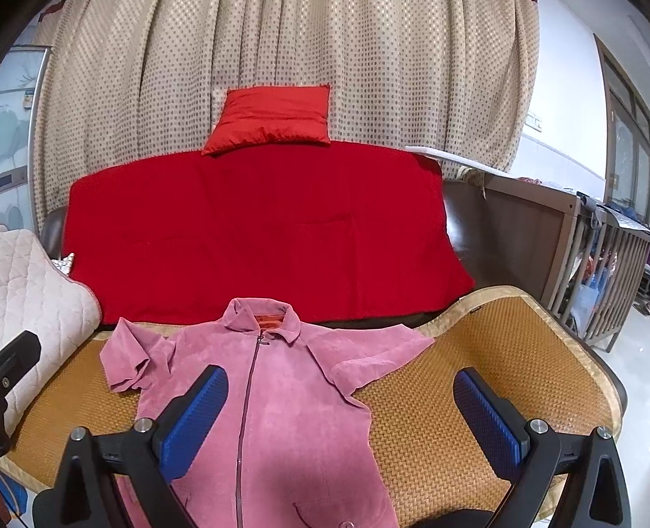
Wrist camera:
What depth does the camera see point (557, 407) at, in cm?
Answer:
28.5 cm.
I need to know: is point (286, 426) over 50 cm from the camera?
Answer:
No.
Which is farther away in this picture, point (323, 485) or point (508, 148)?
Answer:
Point (508, 148).
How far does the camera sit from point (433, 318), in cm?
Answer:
64.9 cm.
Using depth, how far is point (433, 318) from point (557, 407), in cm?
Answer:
39.6 cm.
